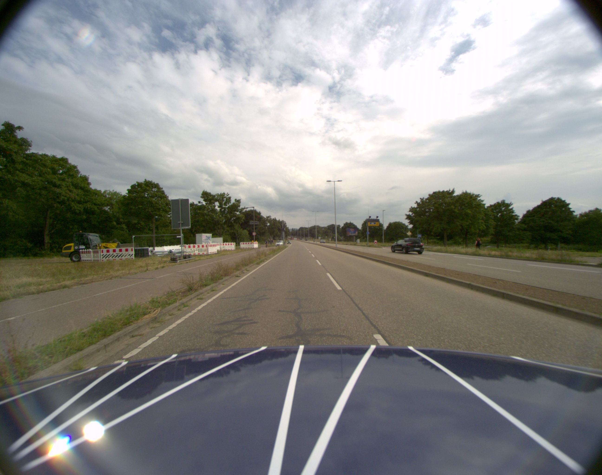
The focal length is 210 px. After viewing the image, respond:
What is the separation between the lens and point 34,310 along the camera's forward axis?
513 cm

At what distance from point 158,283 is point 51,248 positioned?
3574 cm

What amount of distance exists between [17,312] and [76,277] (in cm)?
487

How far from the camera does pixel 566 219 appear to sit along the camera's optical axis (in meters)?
49.3

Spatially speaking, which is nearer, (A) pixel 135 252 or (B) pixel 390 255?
(A) pixel 135 252

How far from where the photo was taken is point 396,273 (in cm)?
984

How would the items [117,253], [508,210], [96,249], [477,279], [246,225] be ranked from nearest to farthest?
1. [477,279]
2. [117,253]
3. [96,249]
4. [508,210]
5. [246,225]

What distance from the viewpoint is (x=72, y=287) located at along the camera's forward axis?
7.19m

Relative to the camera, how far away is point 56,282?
8.05m

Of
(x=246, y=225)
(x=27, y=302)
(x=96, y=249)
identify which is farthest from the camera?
(x=246, y=225)

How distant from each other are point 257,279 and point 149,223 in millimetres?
46365

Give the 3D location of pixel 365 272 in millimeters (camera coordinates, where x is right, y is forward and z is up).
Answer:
(3163, 10510, -1606)

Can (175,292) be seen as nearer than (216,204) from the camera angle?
Yes

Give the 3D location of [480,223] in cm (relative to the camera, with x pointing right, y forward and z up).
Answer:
(3441, 4090, 309)

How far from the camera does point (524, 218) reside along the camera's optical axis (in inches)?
2200

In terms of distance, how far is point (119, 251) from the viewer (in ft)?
53.0

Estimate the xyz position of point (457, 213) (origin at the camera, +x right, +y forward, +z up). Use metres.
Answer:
(29.39, 40.10, 4.94)

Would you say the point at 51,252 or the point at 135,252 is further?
the point at 51,252

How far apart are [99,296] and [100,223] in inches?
1533

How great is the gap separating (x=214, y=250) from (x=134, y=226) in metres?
39.4

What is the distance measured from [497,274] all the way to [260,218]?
2695 inches

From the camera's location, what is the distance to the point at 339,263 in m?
14.3

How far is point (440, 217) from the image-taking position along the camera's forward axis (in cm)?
4586
